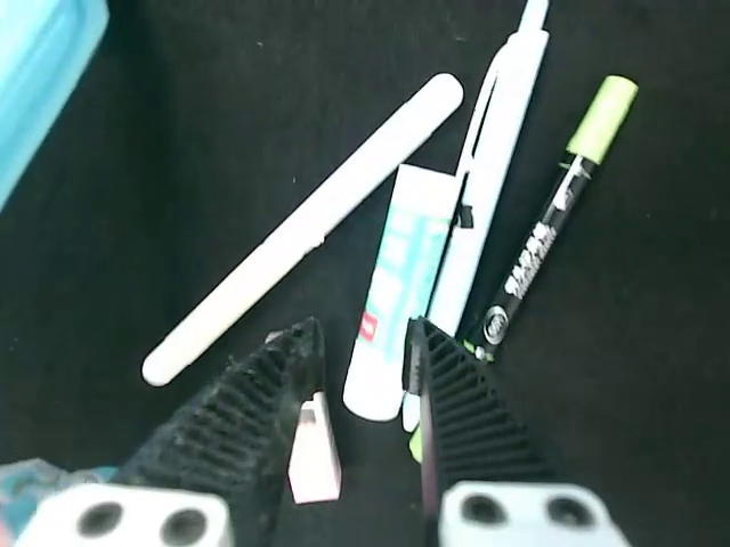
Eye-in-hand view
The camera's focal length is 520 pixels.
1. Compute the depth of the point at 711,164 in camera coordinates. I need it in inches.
It's 6.6 in away.
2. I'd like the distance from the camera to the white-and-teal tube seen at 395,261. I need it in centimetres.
About 16.8 cm from the camera.
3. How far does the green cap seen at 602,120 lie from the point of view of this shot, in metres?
Depth: 0.160 m.
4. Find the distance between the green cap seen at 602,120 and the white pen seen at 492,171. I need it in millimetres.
Roughly 36 mm.
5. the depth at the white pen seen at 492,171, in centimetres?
Maybe 16.7 cm.
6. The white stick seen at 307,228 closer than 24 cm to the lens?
Yes.
